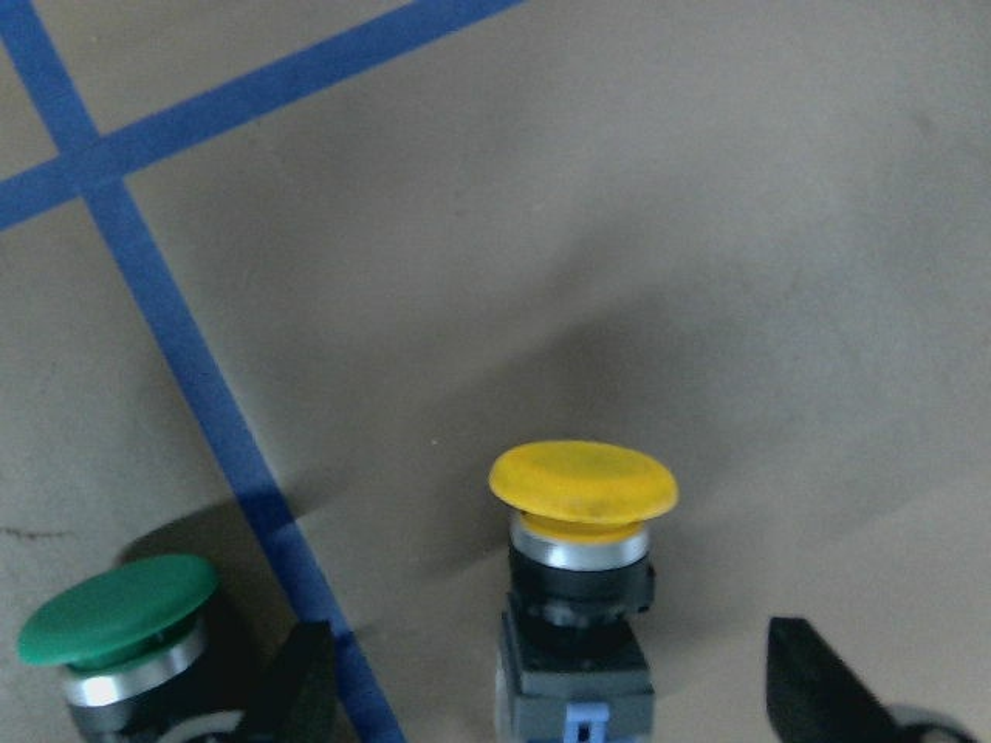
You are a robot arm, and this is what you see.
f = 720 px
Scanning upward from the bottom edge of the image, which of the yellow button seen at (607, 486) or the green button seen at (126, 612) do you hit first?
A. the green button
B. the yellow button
A
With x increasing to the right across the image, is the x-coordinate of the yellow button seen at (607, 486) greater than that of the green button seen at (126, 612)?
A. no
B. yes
B
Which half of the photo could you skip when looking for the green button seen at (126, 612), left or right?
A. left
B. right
B
